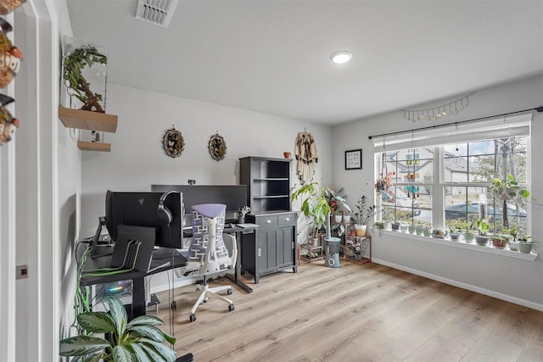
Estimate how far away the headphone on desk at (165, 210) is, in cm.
150.6
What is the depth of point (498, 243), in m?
2.918
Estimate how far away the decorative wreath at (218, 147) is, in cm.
357.8
